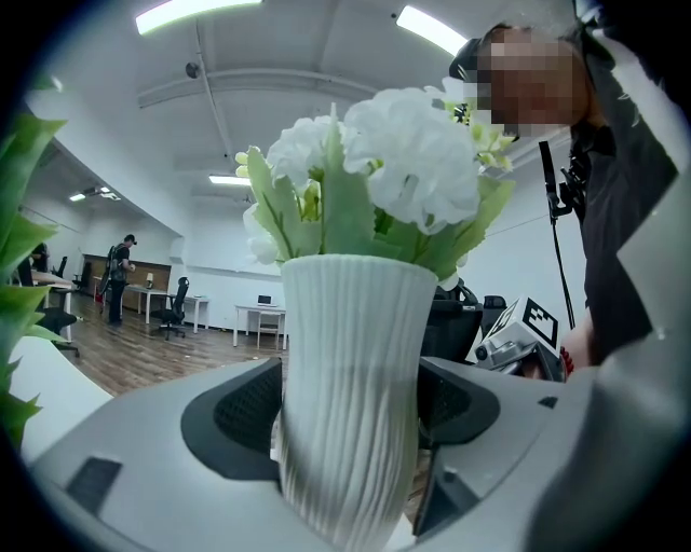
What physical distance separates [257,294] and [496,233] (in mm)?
4796

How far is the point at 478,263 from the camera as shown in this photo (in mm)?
2403

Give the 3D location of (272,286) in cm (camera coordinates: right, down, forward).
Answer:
(-170.0, 21.3, 350.4)

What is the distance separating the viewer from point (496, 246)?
2.111m

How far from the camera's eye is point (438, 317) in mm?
554

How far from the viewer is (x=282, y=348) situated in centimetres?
268.7

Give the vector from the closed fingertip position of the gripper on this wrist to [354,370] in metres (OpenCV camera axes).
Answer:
(-0.005, -0.019, -0.055)

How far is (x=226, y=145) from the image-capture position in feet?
6.035

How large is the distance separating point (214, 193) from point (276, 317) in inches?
126.20

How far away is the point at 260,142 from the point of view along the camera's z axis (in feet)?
6.873

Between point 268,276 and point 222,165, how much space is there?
99.47 inches

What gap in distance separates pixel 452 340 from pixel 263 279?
3.709m

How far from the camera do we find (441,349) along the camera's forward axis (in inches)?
22.86

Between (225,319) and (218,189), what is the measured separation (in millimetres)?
2937

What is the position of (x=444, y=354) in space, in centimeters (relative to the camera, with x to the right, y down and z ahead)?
(40.6, 32.6, 59.0)

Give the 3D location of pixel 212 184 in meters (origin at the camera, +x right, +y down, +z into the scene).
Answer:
(-2.922, -1.994, 2.639)

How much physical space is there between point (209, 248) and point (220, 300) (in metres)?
1.241

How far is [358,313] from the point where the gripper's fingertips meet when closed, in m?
0.068

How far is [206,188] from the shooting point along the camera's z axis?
8.828 ft

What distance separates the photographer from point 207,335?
2.529 meters
